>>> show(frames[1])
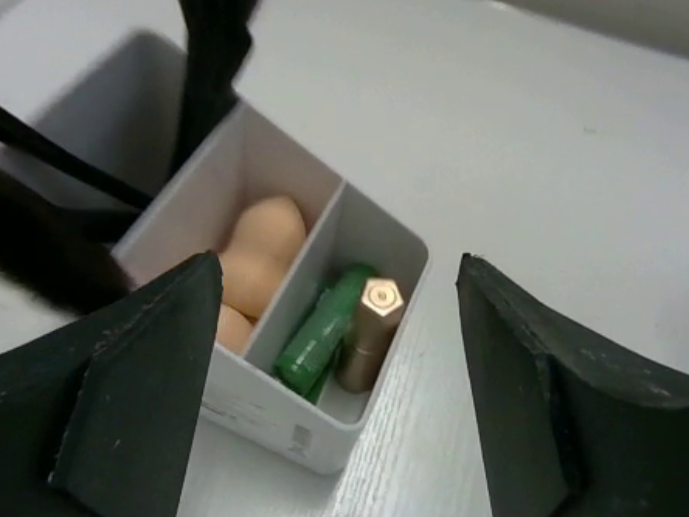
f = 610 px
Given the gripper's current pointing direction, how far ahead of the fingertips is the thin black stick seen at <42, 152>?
Looking down the gripper's axis, the fingertips are behind the thin black stick seen at <42, 152> by 6.3 cm.
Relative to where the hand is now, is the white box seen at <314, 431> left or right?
To grasp the white box seen at <314, 431>, the jaws have to slide left.
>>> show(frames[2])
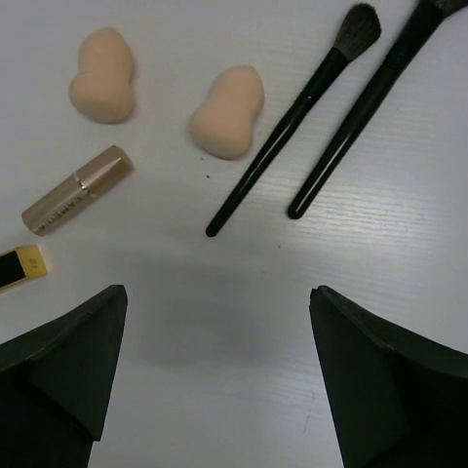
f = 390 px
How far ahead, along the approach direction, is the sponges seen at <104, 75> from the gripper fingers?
Along the tool axis, the sponges seen at <104, 75> sits beyond the tool tip by 14.5 cm.
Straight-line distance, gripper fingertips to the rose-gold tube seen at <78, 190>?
The distance separating the rose-gold tube seen at <78, 190> from the fingertips is 14.5 cm.
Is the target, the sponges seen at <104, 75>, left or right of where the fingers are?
To line up with the sponges seen at <104, 75>, the gripper must shift left.
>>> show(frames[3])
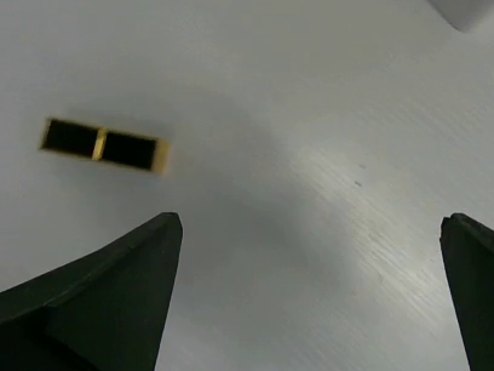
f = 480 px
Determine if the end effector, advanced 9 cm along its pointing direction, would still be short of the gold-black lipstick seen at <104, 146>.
yes
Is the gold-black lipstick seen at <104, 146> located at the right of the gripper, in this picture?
no
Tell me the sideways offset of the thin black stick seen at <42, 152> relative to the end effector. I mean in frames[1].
The side offset from the fingertips to the thin black stick seen at <42, 152> works out to 10.4 cm to the left.
